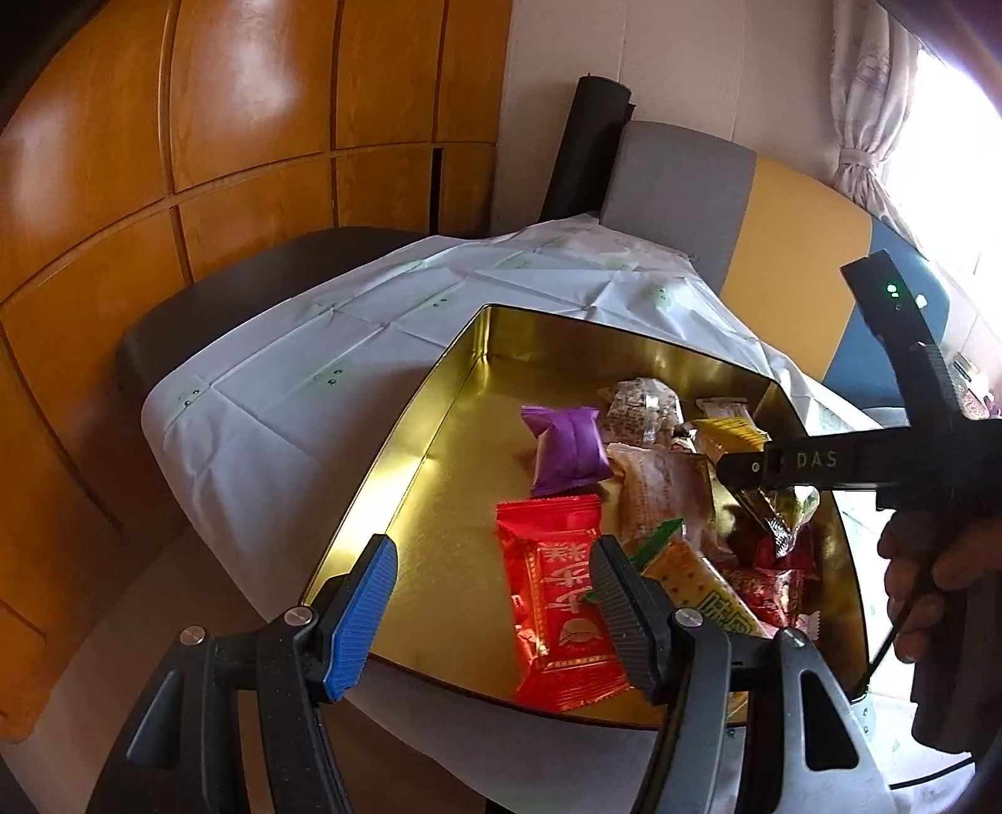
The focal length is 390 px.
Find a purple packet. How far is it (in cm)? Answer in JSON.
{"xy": [572, 459], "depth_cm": 23.3}
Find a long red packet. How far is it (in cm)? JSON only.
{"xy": [568, 659], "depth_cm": 15.0}
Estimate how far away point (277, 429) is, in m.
0.262
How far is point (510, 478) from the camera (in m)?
0.247
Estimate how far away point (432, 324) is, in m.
0.384
